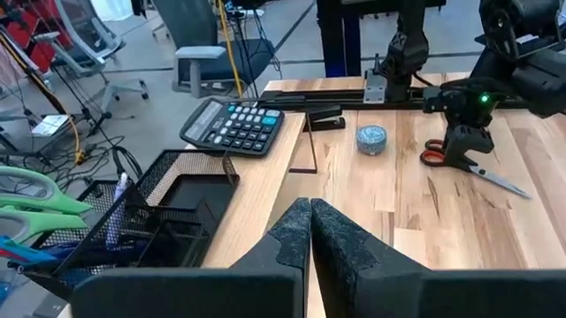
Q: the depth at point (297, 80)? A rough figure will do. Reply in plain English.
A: I'd estimate 919mm.
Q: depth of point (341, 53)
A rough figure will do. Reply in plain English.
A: Its depth is about 1021mm.
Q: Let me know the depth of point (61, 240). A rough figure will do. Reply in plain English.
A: Looks like 268mm.
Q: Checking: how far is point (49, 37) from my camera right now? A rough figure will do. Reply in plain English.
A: Looks like 2256mm.
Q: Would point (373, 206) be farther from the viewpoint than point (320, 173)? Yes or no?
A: no
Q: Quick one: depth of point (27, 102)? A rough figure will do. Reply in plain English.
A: Maybe 2938mm.
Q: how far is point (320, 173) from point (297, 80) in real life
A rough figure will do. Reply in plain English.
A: 432mm
